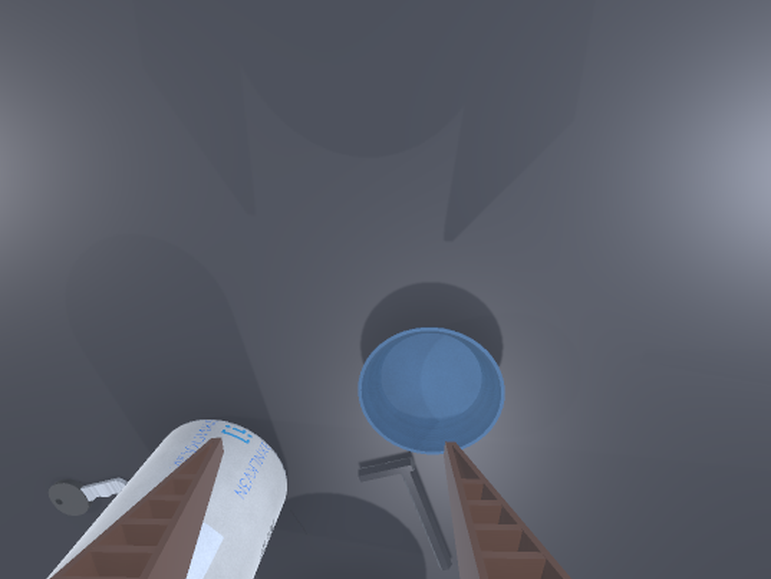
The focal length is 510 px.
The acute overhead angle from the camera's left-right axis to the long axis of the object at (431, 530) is 70 deg.
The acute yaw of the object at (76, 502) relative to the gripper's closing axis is 21 deg.
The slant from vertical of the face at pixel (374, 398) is 28 deg.
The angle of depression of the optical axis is 71 deg.
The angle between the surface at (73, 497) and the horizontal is 0 deg.
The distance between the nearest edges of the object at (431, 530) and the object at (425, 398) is 19 millimeters.
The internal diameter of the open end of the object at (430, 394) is 55 millimeters.
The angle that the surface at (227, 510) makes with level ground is 90 deg.
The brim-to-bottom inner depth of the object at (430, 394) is 13 millimeters.
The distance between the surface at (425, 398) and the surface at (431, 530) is 73 millimeters.
